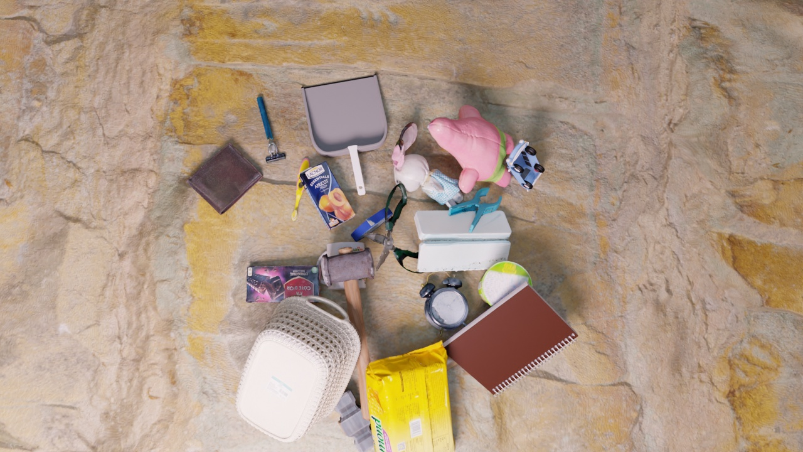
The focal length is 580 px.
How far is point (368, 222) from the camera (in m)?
1.149
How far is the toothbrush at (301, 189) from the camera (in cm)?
119.5
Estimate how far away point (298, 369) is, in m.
0.965
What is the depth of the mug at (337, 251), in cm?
115.6
